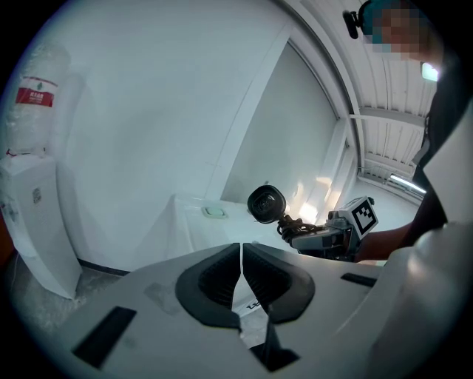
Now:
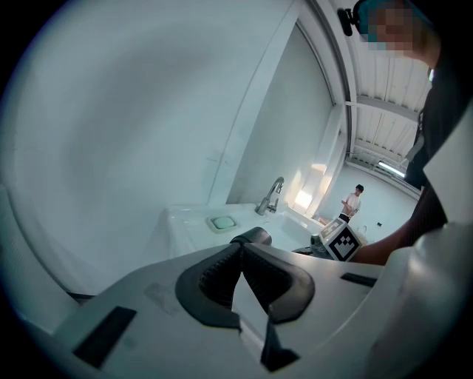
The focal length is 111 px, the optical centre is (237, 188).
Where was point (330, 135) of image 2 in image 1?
[335, 149]
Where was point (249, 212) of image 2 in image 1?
[240, 209]
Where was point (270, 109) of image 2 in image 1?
[264, 126]
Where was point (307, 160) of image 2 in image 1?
[309, 172]
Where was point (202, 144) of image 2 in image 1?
[203, 152]
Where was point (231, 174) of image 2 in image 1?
[224, 175]
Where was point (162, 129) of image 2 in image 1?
[177, 141]
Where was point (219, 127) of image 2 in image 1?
[215, 141]
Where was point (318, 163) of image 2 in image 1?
[322, 177]
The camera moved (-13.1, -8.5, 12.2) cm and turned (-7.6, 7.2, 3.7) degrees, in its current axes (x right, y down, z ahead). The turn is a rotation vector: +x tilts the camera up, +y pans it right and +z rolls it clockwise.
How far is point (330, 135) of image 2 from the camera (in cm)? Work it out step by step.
Match in image 1: (335, 149)
Lens distortion: too large to triangulate
Estimated depth ≈ 136.5 cm
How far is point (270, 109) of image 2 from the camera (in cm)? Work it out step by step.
Match in image 1: (264, 126)
Lens distortion: too large to triangulate
Estimated depth ≈ 60.7 cm
